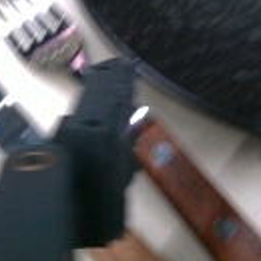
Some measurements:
Input: Tell me the distance from the viewpoint to the fork located at (x=27, y=18).
[1] 12.3cm
[2] 17.8cm
Output: 2
Input: Tell me the distance from the viewpoint to the spot at (x=215, y=83).
[1] 13.5cm
[2] 7.0cm
[3] 3.7cm
Output: 1
Input: Tell me the distance from the viewpoint to the spot at (x=229, y=233).
[1] 23.7cm
[2] 12.4cm
[3] 45.0cm
Output: 2
Input: Tell me the distance from the viewpoint to the spot at (x=91, y=201).
[1] 8.2cm
[2] 14.6cm
Output: 1
Input: Tell me the distance from the viewpoint to the spot at (x=63, y=25).
[1] 17.5cm
[2] 11.3cm
Output: 1
